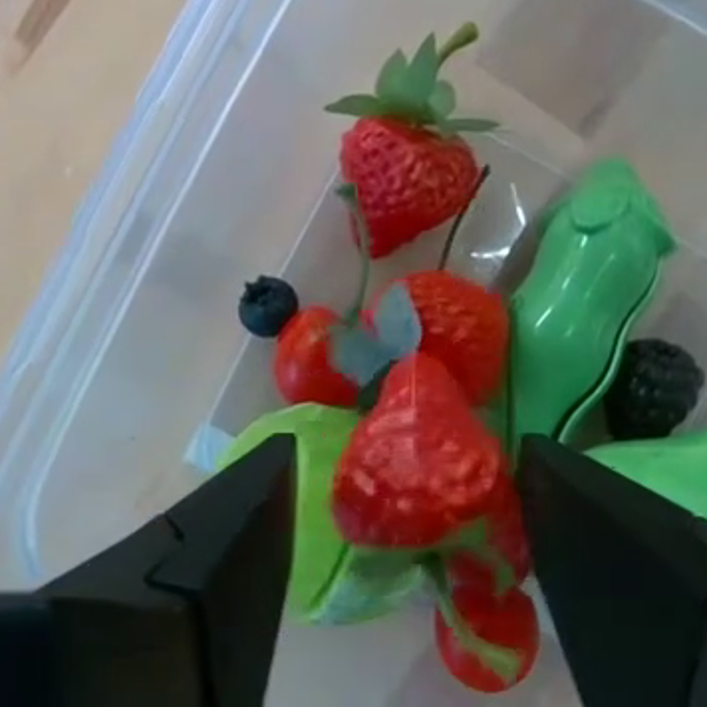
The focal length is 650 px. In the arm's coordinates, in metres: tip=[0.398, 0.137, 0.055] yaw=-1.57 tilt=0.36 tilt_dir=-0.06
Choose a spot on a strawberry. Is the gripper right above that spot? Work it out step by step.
Strawberry: at (416, 459)
Where the gripper would land: (422, 467)
Gap right in the image ≈ -0.002 m
Gap up in the image ≈ 0.003 m
Image right, in the arm's axes = (cos(yaw), sin(yaw)) = (cos(-1.57), sin(-1.57)) = (0.001, -1.000)
Image up, in the arm's axes = (-sin(yaw), cos(yaw)) = (1.000, 0.001)
Move = gap right * image right + gap up * image up = -0.002 * (0.001, -1.000) + 0.003 * (1.000, 0.001) = (0.003, 0.002) m
Goal = tip + move = (0.398, 0.137) + (0.003, 0.002) = (0.401, 0.139) m
Distance to move = sqrt(0.003^2 + 0.002^2) = 0.004 m
Lined up (within 0.02 m)? 0.004 < 0.02, so yes
